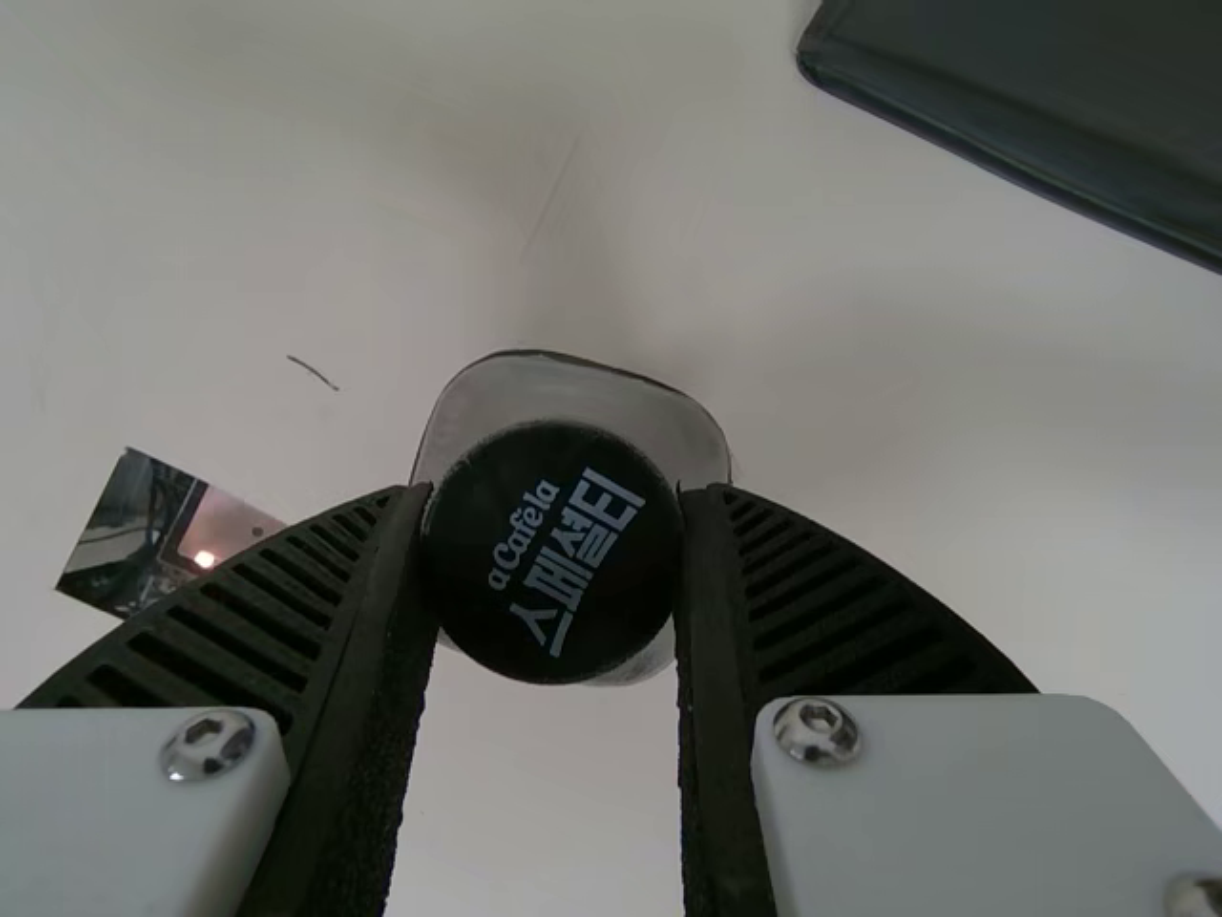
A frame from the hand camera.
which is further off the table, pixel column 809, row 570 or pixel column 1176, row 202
Pixel column 809, row 570

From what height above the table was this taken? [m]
Around 0.284 meters

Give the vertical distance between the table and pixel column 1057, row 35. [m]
Around 0.070 meters

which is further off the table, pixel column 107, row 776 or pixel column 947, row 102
Pixel column 107, row 776

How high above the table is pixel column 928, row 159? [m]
Around 0.000 meters

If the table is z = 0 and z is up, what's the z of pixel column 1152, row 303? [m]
Around 0.000 meters

